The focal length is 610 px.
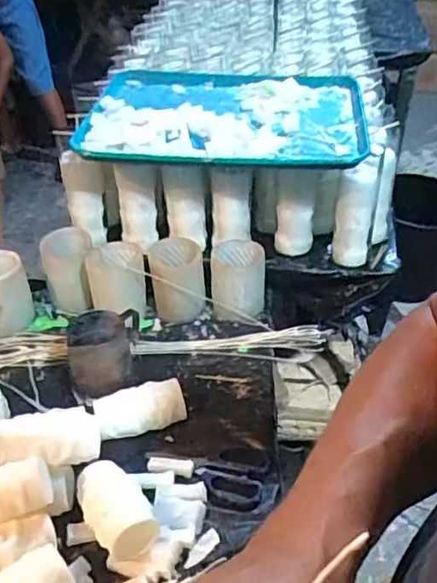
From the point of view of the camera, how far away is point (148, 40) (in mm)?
1438

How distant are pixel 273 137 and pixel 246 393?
0.387 metres

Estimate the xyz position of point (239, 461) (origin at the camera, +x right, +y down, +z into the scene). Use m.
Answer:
(0.028, 0.227, 0.814)

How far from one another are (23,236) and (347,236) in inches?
77.75

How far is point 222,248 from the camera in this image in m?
1.007

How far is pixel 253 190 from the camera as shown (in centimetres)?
104.2

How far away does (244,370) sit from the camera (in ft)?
3.114

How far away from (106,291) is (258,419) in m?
0.321

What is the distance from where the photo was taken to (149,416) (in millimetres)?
855

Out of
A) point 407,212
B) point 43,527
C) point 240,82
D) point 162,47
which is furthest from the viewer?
point 407,212

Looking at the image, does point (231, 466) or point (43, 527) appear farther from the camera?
point (231, 466)

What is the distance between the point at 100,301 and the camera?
1003mm

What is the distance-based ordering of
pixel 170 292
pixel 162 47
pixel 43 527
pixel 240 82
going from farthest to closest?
pixel 162 47, pixel 240 82, pixel 170 292, pixel 43 527

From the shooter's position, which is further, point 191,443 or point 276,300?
point 276,300

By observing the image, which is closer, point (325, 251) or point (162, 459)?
point (162, 459)

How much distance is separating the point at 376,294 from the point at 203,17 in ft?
2.902

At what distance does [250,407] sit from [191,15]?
1094 mm

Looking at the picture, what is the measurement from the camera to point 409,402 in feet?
1.208

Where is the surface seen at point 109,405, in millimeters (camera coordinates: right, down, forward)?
(-149, 156, 844)

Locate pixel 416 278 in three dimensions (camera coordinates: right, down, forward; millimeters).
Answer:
(650, -44, 1982)

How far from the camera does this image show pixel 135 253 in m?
1.025

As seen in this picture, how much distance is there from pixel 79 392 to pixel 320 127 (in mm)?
547

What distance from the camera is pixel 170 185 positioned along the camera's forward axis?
1.023 metres
